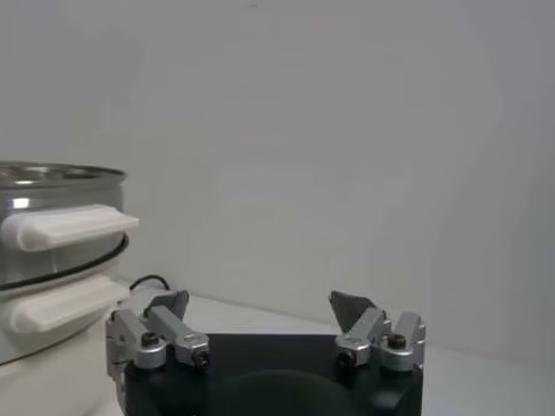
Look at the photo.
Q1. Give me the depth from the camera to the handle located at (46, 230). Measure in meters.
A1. 0.238

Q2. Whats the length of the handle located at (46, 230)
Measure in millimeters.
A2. 96

